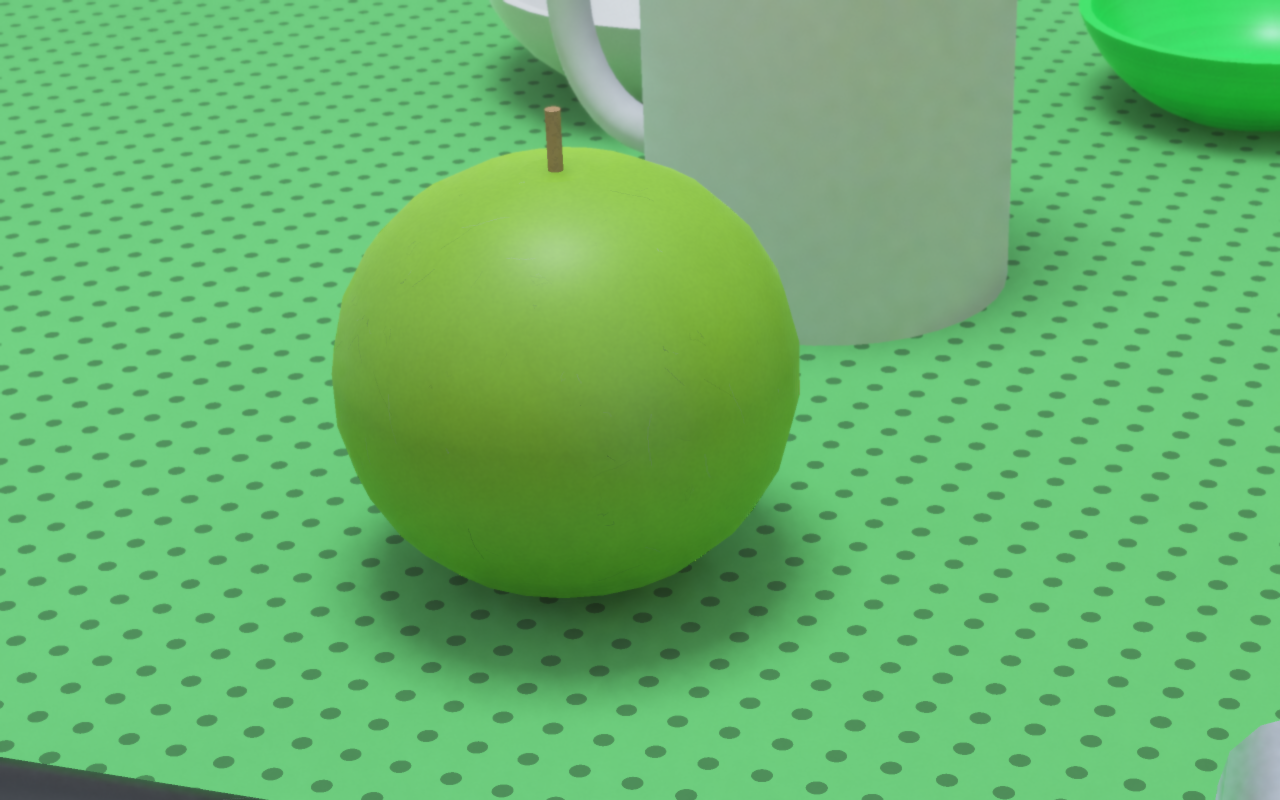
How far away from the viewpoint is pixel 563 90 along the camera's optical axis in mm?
629

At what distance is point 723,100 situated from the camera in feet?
1.52

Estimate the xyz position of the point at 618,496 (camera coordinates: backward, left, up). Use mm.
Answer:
(-359, 3, -15)

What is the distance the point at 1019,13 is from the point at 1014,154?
0.12m

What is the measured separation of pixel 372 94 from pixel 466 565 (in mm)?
282

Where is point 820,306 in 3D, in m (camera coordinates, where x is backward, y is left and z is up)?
(-0.476, -0.037, 0.019)

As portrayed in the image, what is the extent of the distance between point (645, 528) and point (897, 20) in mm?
135

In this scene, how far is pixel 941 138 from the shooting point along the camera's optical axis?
466mm

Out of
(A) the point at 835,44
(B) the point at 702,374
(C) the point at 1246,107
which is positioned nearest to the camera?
(B) the point at 702,374

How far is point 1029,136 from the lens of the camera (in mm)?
585

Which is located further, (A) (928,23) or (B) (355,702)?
(A) (928,23)

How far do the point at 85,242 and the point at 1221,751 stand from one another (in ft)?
0.99

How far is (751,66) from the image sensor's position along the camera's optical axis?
0.46m

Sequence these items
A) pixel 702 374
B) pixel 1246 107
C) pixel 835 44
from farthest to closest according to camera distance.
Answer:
pixel 1246 107, pixel 835 44, pixel 702 374

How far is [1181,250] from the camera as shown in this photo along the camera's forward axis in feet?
1.70

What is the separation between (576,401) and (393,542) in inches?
2.91

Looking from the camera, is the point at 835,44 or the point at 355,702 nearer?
the point at 355,702

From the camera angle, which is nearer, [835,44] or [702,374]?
[702,374]

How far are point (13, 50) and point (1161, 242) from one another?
0.34 m

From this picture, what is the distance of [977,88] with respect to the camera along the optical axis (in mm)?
468

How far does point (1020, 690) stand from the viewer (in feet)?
1.20

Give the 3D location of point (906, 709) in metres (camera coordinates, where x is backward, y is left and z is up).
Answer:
(-0.362, -0.041, -0.048)

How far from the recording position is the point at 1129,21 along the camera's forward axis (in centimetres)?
61.4
